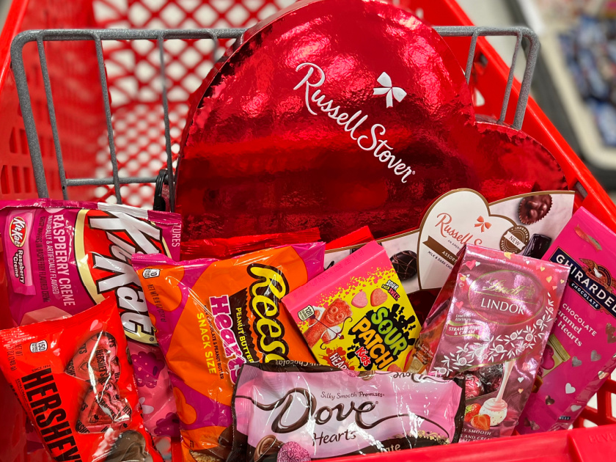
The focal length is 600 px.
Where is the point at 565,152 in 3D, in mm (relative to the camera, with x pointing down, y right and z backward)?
(-115, 375, -876)

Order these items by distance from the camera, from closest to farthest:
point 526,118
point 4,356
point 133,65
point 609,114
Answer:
point 4,356 → point 526,118 → point 133,65 → point 609,114

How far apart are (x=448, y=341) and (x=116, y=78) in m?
1.09

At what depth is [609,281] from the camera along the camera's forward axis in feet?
2.36

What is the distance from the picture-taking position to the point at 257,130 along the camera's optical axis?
0.72 meters

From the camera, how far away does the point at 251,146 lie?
0.73 metres

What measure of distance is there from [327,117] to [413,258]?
224 mm

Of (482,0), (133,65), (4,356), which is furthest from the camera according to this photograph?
(482,0)

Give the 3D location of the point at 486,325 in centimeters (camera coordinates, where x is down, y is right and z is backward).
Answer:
(11, 22, -73)

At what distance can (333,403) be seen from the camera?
68 cm

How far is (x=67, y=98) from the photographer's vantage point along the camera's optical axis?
123 centimetres

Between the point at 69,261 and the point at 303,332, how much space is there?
0.97ft

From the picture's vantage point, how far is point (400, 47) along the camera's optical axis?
0.72 meters

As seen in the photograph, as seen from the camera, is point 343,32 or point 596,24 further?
point 596,24

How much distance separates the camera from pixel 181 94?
5.01 ft

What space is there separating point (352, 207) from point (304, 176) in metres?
0.09

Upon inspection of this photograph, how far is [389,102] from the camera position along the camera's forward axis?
742mm

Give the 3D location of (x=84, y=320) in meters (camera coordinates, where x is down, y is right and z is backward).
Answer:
(0.11, -0.27, -0.71)

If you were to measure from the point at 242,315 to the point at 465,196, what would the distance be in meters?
0.33

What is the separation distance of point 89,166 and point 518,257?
1029 millimetres

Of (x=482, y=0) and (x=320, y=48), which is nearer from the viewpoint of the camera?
(x=320, y=48)

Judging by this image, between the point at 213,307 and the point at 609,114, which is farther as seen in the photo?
the point at 609,114

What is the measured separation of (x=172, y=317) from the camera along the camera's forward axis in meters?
0.71
